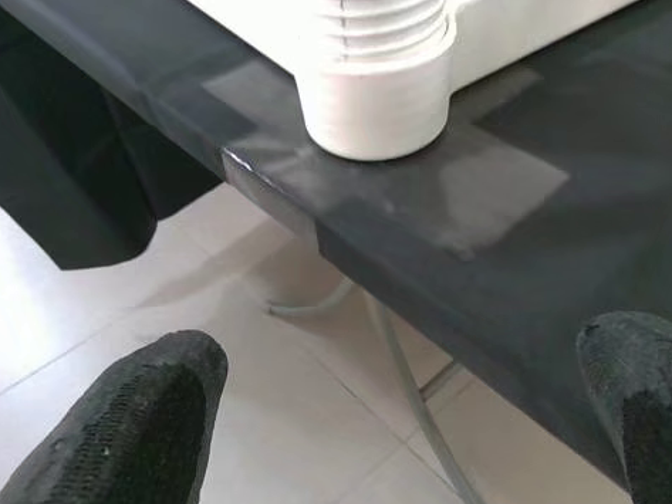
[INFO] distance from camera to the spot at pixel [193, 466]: 8.3 centimeters.
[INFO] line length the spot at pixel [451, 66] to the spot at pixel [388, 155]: 4.1 centimeters.
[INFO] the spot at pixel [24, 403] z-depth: 93.4 centimeters.
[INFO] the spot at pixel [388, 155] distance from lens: 22.7 centimeters.
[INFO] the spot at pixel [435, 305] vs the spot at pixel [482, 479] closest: The spot at pixel [435, 305].
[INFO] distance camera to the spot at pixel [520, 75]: 25.9 centimeters.
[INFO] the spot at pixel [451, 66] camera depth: 22.2 centimeters.
